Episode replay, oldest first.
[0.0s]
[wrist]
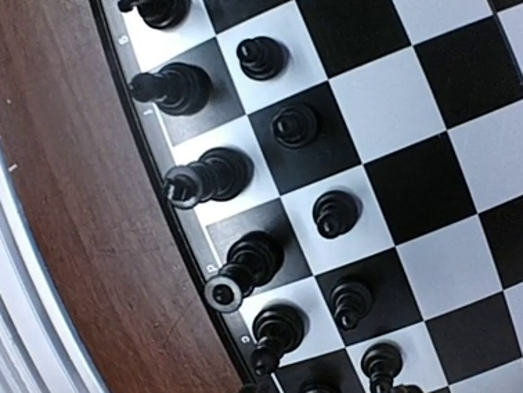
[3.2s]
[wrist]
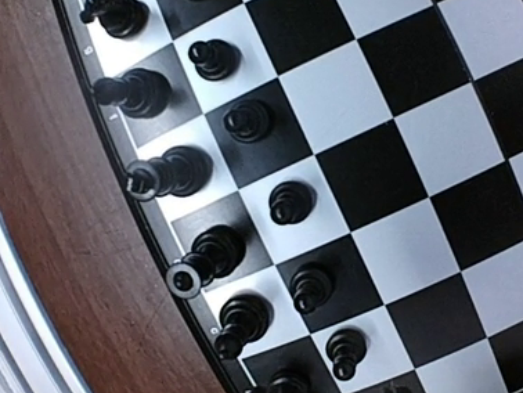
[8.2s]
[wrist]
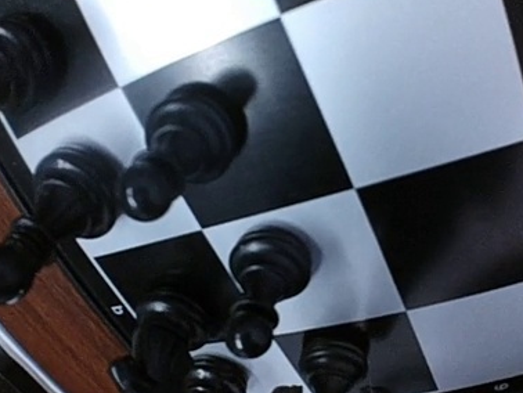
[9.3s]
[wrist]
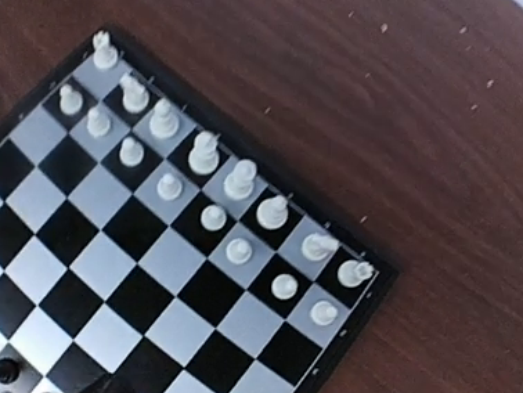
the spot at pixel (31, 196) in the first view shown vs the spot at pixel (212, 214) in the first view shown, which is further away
spot at pixel (31, 196) in the first view shown
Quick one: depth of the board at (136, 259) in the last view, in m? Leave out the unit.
0.287
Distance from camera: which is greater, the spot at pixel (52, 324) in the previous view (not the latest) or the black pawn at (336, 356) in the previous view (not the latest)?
spot at pixel (52, 324) in the previous view (not the latest)
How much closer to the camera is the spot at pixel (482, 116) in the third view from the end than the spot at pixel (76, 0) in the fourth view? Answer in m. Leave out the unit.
0.187
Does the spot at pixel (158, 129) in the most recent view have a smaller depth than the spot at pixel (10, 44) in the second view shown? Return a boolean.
false
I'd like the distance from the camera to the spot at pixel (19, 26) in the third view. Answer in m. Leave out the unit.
0.072
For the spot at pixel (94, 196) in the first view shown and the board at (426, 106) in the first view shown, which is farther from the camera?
spot at pixel (94, 196) in the first view shown
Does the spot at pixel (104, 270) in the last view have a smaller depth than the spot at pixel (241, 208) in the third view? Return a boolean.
false
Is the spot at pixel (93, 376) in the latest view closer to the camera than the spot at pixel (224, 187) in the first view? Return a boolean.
false
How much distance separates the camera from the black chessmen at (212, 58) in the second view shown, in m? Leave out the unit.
0.155
